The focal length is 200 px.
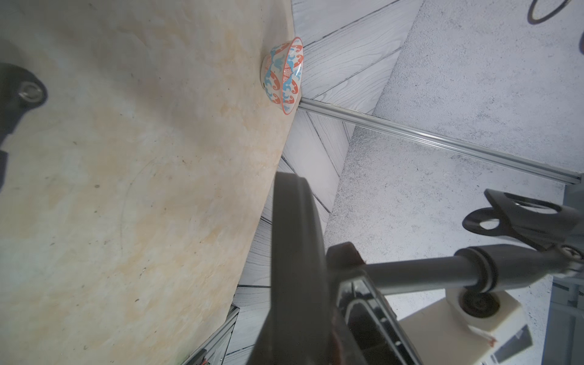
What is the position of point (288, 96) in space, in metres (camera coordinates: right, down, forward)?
(-0.021, -0.192, 0.434)

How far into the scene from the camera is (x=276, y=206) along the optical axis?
0.083 m

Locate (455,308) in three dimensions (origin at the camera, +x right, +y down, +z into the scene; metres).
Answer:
(0.106, 0.073, 0.138)

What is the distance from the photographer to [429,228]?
0.691 m

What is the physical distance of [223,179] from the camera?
0.352m

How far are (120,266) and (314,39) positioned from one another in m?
0.579

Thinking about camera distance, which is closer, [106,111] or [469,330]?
[469,330]

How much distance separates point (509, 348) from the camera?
119 mm

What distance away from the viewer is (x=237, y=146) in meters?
0.369

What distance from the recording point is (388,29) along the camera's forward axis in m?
0.444

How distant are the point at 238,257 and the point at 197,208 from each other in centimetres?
27.8

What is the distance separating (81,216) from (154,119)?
9.8cm

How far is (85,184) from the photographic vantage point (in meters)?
0.159

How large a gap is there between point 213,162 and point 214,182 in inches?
1.32

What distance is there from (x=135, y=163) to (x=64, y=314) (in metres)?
0.129

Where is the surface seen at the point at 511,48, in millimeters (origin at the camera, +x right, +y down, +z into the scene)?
(423, -273, 407)

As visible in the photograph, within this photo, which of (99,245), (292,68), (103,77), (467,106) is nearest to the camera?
(103,77)

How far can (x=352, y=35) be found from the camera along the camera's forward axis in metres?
0.480

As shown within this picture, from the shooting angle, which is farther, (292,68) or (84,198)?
(292,68)

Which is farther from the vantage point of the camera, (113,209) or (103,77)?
(113,209)

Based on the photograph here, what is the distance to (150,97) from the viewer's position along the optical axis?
188 millimetres

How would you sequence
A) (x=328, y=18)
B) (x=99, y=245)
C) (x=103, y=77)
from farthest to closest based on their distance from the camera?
(x=328, y=18) > (x=99, y=245) > (x=103, y=77)

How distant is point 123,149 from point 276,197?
0.176 metres
